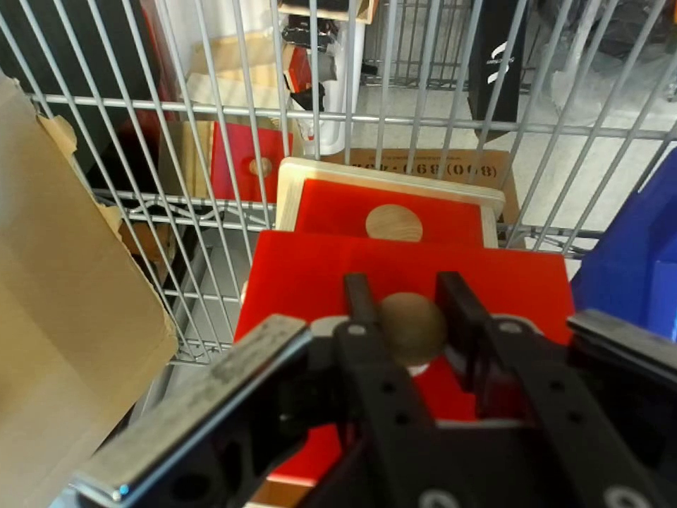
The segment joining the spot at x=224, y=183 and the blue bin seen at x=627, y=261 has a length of 42 centimetres.
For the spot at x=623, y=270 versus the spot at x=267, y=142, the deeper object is the spot at x=267, y=142.
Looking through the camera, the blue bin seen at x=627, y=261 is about 30 centimetres away.
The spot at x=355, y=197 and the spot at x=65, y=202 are 22 centimetres apart.
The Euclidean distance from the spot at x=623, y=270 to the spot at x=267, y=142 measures 43 centimetres.
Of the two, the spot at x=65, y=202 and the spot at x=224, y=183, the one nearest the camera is the spot at x=65, y=202.
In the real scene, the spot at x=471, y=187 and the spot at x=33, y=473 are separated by 43 centimetres, point to point.
